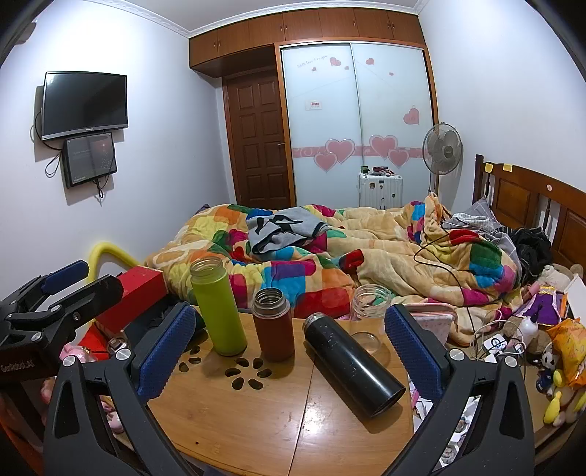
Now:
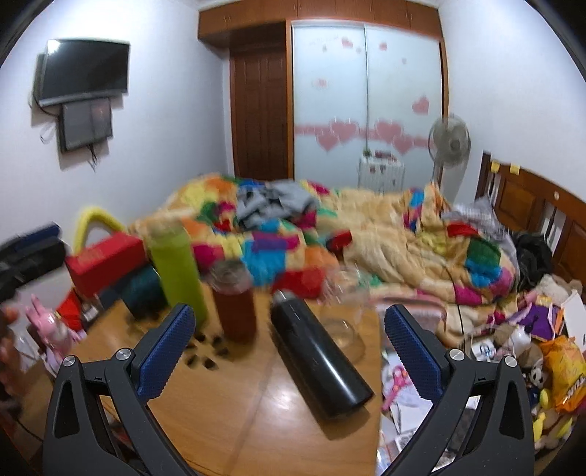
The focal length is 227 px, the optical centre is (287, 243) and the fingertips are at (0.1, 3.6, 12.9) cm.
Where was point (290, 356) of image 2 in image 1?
[328, 367]
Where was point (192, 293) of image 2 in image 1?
[232, 323]
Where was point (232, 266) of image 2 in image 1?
[270, 294]
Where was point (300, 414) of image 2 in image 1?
[343, 415]
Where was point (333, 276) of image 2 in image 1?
[353, 294]
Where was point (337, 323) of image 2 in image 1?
[363, 335]
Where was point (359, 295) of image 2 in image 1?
[378, 309]
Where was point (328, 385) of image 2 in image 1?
[366, 388]
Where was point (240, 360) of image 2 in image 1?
[282, 377]
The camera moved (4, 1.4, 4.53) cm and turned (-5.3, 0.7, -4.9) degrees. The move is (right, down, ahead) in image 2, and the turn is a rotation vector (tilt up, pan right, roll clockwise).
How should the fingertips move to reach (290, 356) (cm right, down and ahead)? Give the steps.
Same point in image 1: (328, 367)
Lens distortion: too large to triangulate
Depth by eye ≈ 27.9 cm
Right of the camera ≈ 0.4 cm
Down from the camera ≈ 15.2 cm
From the fingertips = (right, down, depth) - fingertips = (0.4, 15.2, 27.9) - (0.1, 3.6, 12.9) = (0.3, 11.6, 15.0) cm
If I closed now, would that point be between the fingertips? no
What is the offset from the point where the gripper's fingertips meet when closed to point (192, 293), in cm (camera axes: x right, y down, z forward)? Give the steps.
Same point in image 1: (232, 323)
Lens distortion: too large to triangulate
Depth by eye ≈ 32.1 cm
Right of the camera ≈ -14.7 cm
Down from the camera ≈ 7.8 cm
From the fingertips = (right, down, depth) - fingertips = (-14.7, 7.8, 32.1) - (0.1, 3.6, 12.9) = (-14.8, 4.2, 19.2) cm
If I closed now, would that point be between the fingertips? no
